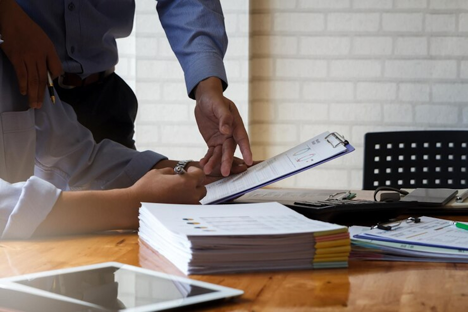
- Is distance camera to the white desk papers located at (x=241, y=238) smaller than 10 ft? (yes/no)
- yes
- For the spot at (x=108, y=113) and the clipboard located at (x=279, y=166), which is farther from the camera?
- the spot at (x=108, y=113)
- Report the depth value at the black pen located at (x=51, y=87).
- approx. 6.2 ft
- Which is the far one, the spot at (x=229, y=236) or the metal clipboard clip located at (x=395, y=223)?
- the metal clipboard clip located at (x=395, y=223)
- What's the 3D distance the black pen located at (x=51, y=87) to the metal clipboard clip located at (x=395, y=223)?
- approx. 2.4 ft
